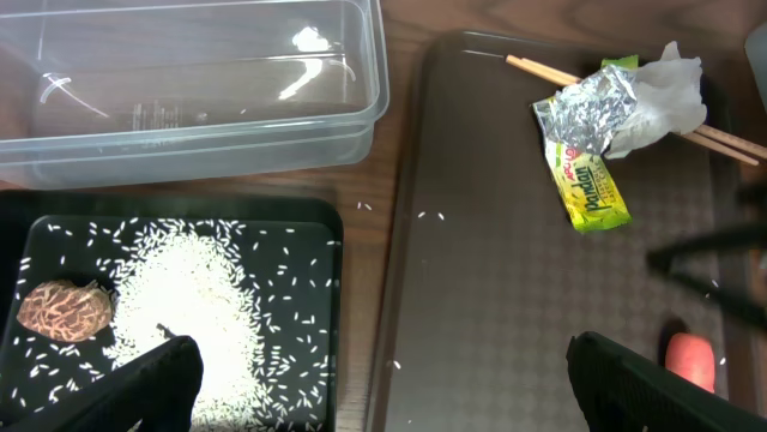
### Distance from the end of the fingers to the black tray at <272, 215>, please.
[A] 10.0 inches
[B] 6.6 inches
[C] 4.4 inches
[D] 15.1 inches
[A]

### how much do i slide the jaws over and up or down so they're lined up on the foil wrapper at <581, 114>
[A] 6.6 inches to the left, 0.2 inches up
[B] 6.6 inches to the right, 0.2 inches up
[B]

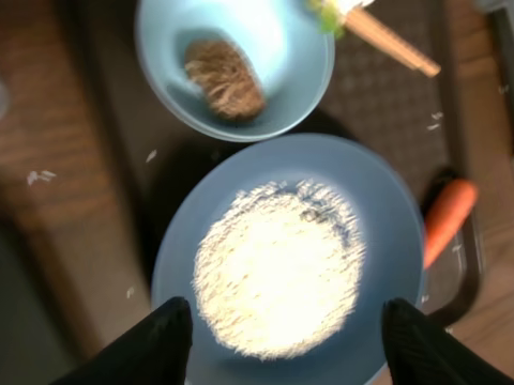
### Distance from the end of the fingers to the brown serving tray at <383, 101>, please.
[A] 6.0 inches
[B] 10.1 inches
[B]

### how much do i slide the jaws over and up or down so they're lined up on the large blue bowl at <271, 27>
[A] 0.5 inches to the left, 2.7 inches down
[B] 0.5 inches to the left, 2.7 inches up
[B]

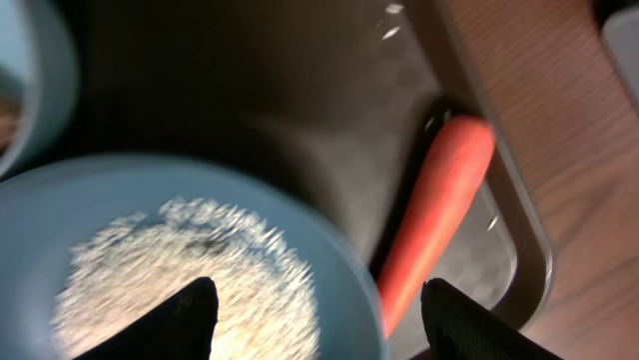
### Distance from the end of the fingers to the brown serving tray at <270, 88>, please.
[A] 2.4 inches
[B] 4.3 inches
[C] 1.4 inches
[B]

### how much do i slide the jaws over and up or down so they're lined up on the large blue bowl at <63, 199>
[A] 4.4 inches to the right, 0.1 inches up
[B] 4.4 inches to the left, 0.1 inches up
[B]

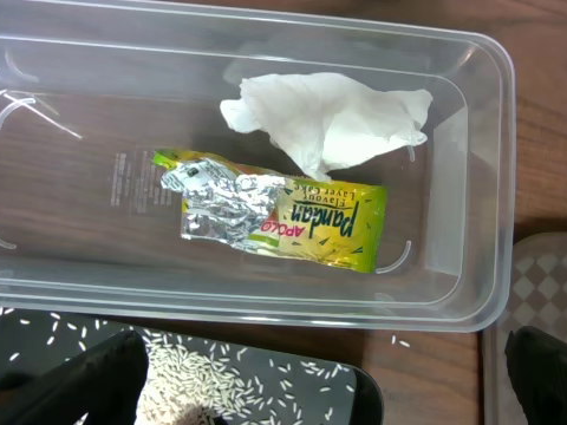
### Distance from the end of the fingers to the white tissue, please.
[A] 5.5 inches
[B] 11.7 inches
[A]

